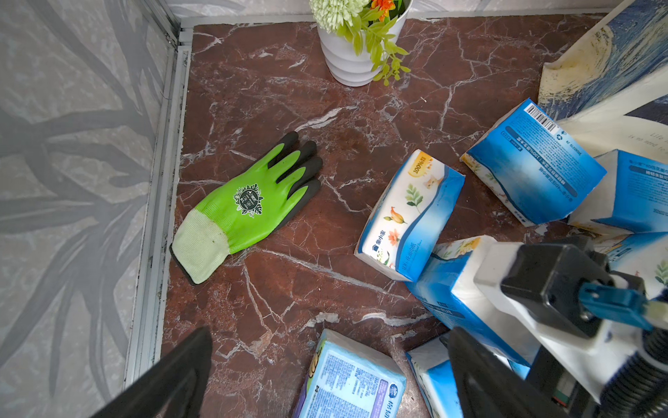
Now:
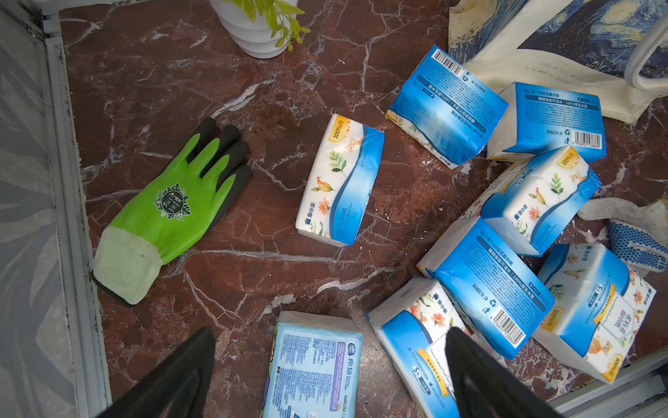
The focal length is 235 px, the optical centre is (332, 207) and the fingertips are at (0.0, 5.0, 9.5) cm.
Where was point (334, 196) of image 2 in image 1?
[405, 229]
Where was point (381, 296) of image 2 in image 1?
[426, 341]
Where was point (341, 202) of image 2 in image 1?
[411, 236]
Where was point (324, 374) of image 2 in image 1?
[361, 409]
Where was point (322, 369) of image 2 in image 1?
[360, 403]
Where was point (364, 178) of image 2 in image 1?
[437, 217]
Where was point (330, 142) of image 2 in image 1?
[410, 176]
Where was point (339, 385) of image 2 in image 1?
out of view
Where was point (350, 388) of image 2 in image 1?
out of view
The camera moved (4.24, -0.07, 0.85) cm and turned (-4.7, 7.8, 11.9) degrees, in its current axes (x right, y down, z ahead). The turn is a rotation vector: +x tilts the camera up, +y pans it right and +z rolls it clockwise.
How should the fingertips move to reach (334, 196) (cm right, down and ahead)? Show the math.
Same point in image 1: (405, 229)
Lens distortion: small
Without the rotation = (405, 229) rotated by (4.7, -7.8, -11.9) degrees = (372, 198)
Parallax in x = 372 - 334 = 38 px
Pixels from centre = 372 - 332 = 40 px
Depth = (focal length * move right - pixels from centre * move ahead) / parallax = (235 * 4.24 - 40 * 0.85) / 38 = (996.4 - 34) / 38 = 962.4 / 38 = 25.3 cm
Right of the camera = (x - centre x) * depth / focal length = (334 - 332) * 25.3 / 235 = 0.2 cm
Down from the camera = (y - centre y) * depth / focal length = (196 - 207) * 25.3 / 235 = -1.2 cm
Offset = (right, down, depth) - fingertips = (0.2, -1.2, 25.3) - (0.0, 5.0, 9.5) = (0.2, -6.2, 15.8) cm
Would the fingertips close on that exact spot? no
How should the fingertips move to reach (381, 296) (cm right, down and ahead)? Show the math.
Same point in image 1: (426, 341)
Lens distortion: small
Without the rotation = (426, 341) rotated by (4.7, -7.8, -11.9) degrees = (409, 294)
Parallax in x = 409 - 381 = 28 px
Pixels from centre = 409 - 332 = 77 px
Depth = (focal length * move right - pixels from centre * move ahead) / parallax = (235 * 4.24 - 77 * 0.85) / 28 = (996.4 - 65.45) / 28 = 930.95 / 28 = 33.2 cm
Right of the camera ~ 7.0 cm
Down from the camera ~ 11.8 cm
Offset = (right, down, depth) - fingertips = (7.0, 11.8, 33.2) - (0.0, 5.0, 9.5) = (7.0, 6.8, 23.7) cm
Would the fingertips close on that exact spot? no
